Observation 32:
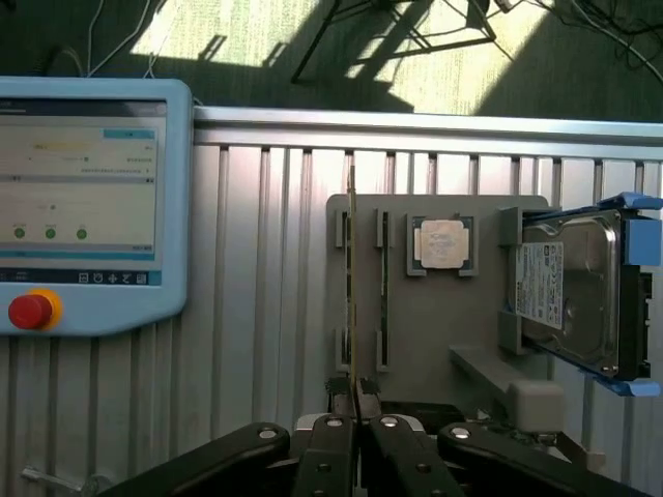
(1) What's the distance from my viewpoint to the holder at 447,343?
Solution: about 38.1 cm
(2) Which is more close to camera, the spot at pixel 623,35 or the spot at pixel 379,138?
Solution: the spot at pixel 379,138
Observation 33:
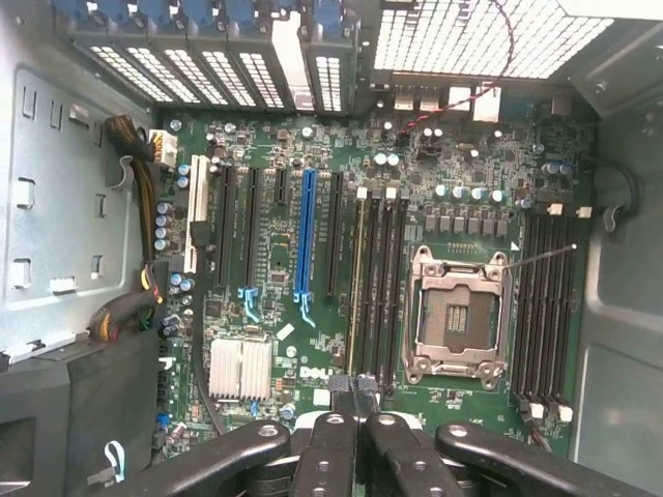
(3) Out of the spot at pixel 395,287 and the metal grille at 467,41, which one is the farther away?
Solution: the spot at pixel 395,287
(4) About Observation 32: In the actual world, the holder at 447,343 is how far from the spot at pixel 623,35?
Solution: about 135.9 cm
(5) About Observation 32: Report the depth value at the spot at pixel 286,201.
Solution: about 39.1 cm
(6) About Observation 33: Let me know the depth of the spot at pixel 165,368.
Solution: about 30.7 cm
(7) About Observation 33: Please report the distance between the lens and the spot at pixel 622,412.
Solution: about 25.3 cm
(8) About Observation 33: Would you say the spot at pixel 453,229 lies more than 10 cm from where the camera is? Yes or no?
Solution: yes
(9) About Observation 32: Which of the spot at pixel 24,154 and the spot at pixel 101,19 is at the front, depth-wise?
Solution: the spot at pixel 24,154
